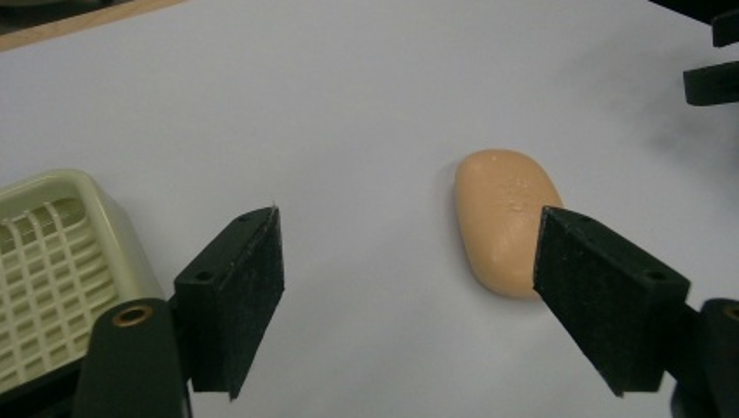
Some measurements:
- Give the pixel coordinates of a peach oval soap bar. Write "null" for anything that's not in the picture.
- <508, 220>
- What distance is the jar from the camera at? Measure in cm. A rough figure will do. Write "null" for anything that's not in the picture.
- null
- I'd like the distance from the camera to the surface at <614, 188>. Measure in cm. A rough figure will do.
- 24 centimeters
